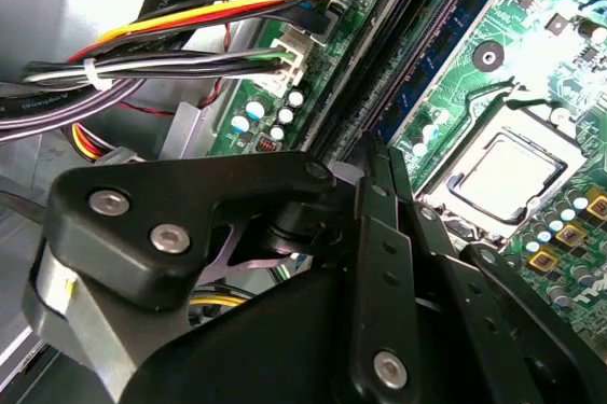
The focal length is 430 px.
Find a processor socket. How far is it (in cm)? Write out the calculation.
Position in the image: (513, 162)
Opposite edges: (460, 218), (548, 121)
Span in pixels = √((548 − 460)² + (218 − 121)²) = 131 px
Actual span ≈ 5.6 cm
Distance = focal length × actual span / span in pixels = 430 × 5.6 / 131 = 18.4 cm
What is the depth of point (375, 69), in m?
0.17
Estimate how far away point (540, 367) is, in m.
0.10
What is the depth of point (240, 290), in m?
0.22
